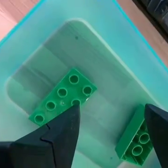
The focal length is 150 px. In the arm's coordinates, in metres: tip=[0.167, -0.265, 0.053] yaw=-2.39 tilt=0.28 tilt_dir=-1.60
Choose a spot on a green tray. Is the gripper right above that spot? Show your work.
Green tray: at (8, 55)
Where the gripper would land: (97, 91)
Offset right in the picture: about -0.089 m
Offset up in the picture: about 0.039 m
Picture right, in the arm's axes = (cos(yaw), sin(yaw)) = (cos(-2.39), sin(-2.39)) = (-0.731, -0.683)
Picture up, in the arm's axes = (-sin(yaw), cos(yaw)) = (0.683, -0.731)
Move = offset right * picture right + offset up * picture up = -0.089 * (-0.731, -0.683) + 0.039 * (0.683, -0.731) = (0.092, 0.032) m
Goal = tip + move = (0.167, -0.265) + (0.092, 0.032) = (0.259, -0.233) m
Length of the move = sqrt(0.092^2 + 0.032^2) = 0.097 m
Lined up (within 0.02 m)? 0.097 >= 0.02, so no
